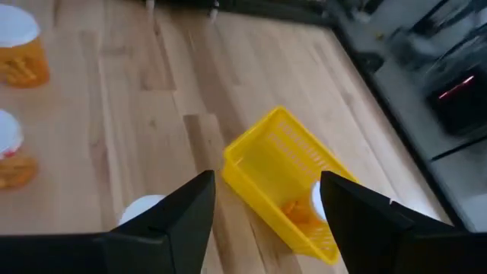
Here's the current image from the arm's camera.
Prompt: Toward the white cap located at (19, 27) in the image: is the bottle located at (17, 163) moved up or down?
Response: Up.

Prompt: Looking at the yellow basket located at (278, 158), would the bottle located at (17, 163) have to come closer to the camera or go farther from it to end up there?
Response: Farther.

Prompt: To narrow the gripper's gap from the bottle located at (17, 163), is a move to the left or to the right needed?
Response: Left.

Prompt: Toward which side of the frame must the yellow basket located at (278, 158) be moved to get to the white cap located at (19, 27)? Say left or right.
Response: Left.

Prompt: Okay, so there's the yellow basket located at (278, 158). Is the white cap located at (19, 27) closer to the camera than that, or farther?
Response: Closer.

